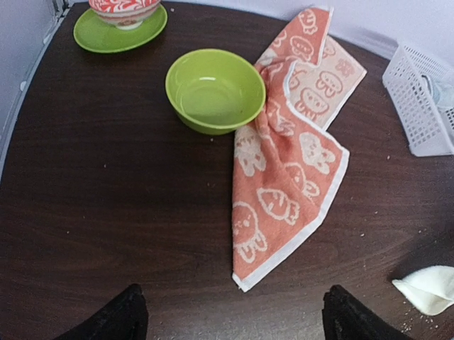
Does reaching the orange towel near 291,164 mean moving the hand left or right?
Right.
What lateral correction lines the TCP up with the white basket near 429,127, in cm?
34 cm to the right, approximately.
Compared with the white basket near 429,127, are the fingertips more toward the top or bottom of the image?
The fingertips are closer to the bottom edge than the white basket near 429,127.
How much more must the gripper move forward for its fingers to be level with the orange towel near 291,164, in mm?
Looks like 205 mm.
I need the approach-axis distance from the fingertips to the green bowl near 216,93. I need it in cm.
Approx. 24 cm.
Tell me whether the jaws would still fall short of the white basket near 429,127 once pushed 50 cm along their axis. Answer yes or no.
No.
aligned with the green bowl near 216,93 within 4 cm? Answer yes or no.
No.
